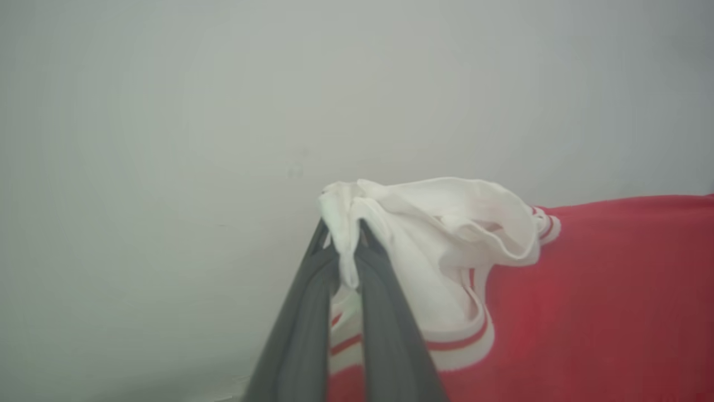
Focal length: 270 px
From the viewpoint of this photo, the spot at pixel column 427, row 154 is 41.9 centimetres away.
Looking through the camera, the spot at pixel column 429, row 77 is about 38.8 centimetres away.
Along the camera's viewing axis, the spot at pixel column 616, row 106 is 46.1 centimetres out.
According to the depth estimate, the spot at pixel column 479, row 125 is 42.2 centimetres from the camera.
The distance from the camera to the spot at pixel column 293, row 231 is 42.4 centimetres.
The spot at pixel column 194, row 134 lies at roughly 35.1 centimetres from the camera.
